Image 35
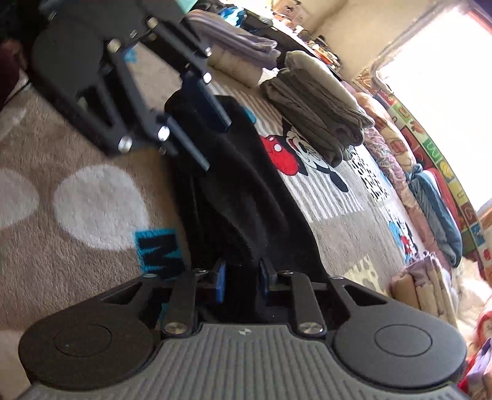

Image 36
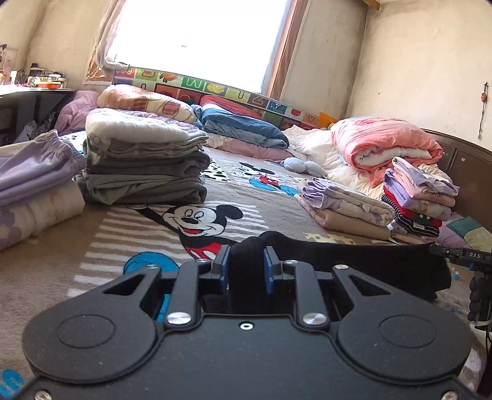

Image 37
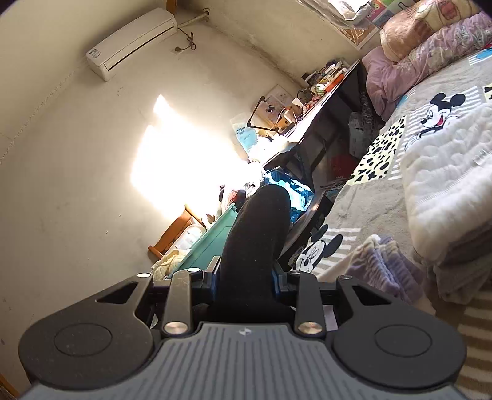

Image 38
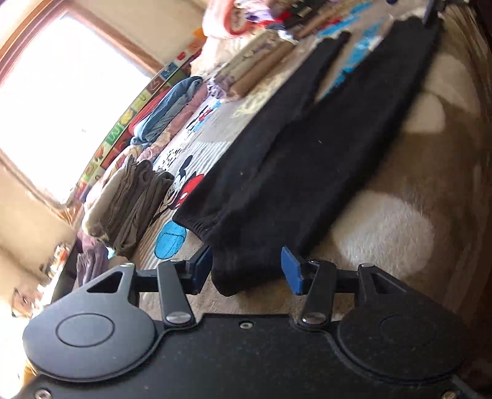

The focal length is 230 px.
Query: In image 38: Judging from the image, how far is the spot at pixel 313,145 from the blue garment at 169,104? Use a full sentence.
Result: The 3D distance between the spot at pixel 313,145 and the blue garment at 169,104 comes to 132.2 centimetres.
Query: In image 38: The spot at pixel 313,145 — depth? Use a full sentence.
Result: The spot at pixel 313,145 sits 20.9 centimetres from the camera.
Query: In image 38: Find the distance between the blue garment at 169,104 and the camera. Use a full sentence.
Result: The blue garment at 169,104 is at a depth of 128.8 centimetres.
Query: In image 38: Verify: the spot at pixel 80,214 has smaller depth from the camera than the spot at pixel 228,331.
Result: no
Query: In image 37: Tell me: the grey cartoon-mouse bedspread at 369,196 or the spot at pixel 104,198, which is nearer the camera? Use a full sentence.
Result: Depth-wise, of the grey cartoon-mouse bedspread at 369,196 and the spot at pixel 104,198, the nearer is the grey cartoon-mouse bedspread at 369,196.
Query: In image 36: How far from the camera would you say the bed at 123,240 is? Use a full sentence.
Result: The distance between the lens and the bed at 123,240 is 27.3 centimetres.
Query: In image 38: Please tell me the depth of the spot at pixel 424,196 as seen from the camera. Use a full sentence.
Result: The z-distance from the camera to the spot at pixel 424,196 is 11.5 centimetres.
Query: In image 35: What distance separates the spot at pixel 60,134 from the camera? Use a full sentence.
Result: The distance from the camera to the spot at pixel 60,134 is 14.0 centimetres.
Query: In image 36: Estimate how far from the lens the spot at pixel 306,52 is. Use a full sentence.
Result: Along the camera's viewing axis, the spot at pixel 306,52 is 162.4 centimetres out.
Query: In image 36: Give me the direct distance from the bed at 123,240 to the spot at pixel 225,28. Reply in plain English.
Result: Straight-line distance, the bed at 123,240 to the spot at pixel 225,28: 184.0 centimetres.
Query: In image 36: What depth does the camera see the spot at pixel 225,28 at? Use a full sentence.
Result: The camera depth at the spot at pixel 225,28 is 145.5 centimetres.
